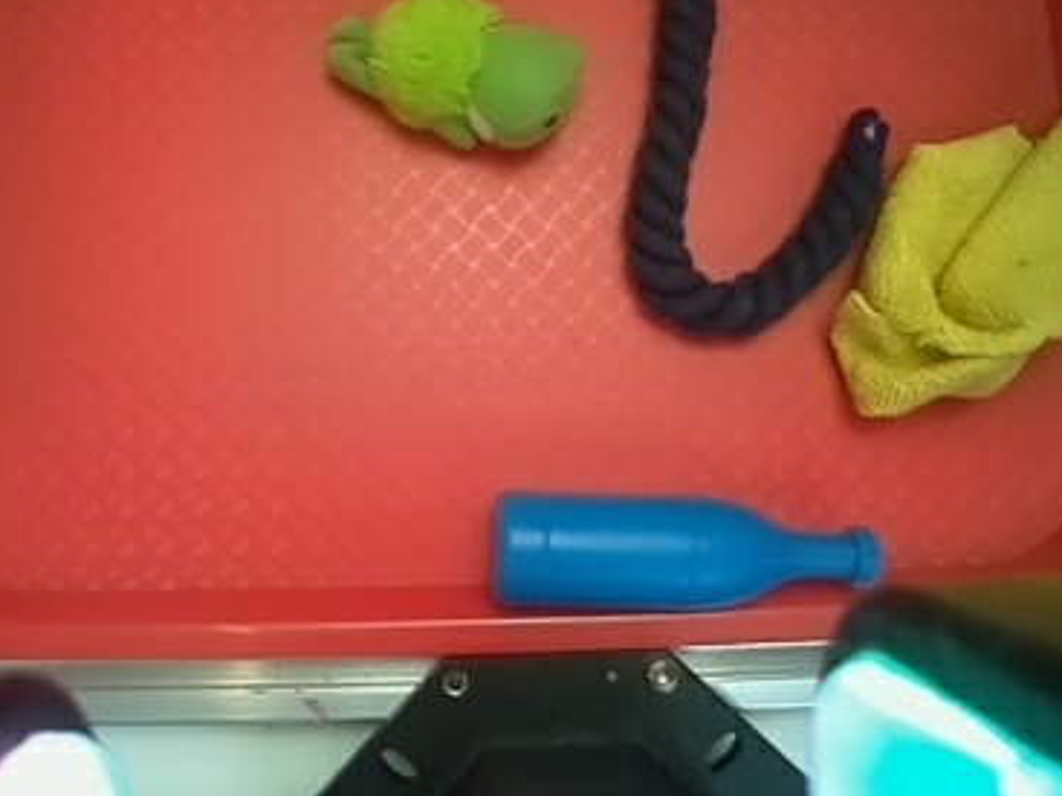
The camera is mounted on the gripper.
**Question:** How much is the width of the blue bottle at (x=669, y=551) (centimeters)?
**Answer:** That'd be about 3.1 centimeters.

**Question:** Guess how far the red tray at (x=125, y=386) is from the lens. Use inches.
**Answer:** The camera is 11.5 inches from the red tray at (x=125, y=386).

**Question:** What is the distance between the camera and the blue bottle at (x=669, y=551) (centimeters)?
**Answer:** 26.3 centimeters.

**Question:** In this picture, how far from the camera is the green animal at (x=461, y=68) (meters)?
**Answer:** It's 0.261 meters away.

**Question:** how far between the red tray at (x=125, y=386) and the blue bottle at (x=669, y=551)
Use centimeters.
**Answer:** I get 16.9 centimeters.

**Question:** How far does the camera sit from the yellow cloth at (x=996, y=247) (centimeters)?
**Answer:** Estimated at 27.9 centimeters.

